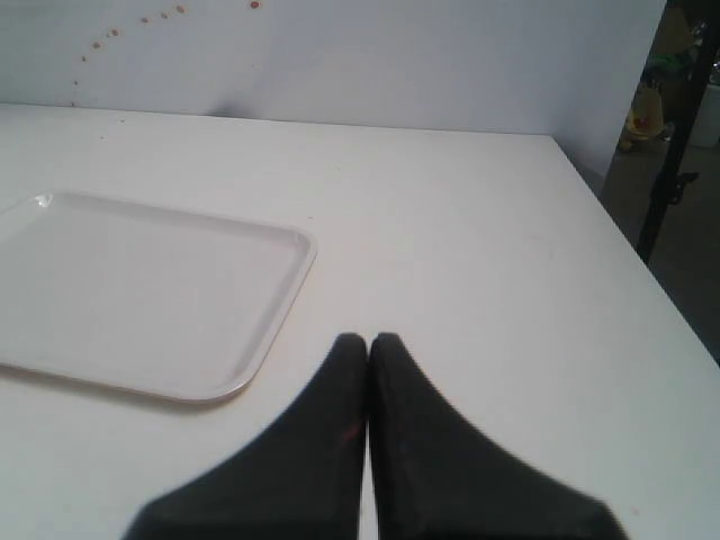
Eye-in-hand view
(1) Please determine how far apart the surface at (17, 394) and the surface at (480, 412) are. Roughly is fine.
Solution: 27 cm
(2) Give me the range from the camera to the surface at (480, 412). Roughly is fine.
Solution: 33 cm
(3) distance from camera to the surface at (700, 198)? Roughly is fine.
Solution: 228 cm
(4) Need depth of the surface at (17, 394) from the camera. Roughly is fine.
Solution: 32 cm
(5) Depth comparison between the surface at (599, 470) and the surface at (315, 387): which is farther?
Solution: the surface at (599, 470)
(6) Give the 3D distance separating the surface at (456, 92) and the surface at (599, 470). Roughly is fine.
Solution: 49 cm
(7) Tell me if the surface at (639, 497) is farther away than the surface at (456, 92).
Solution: no
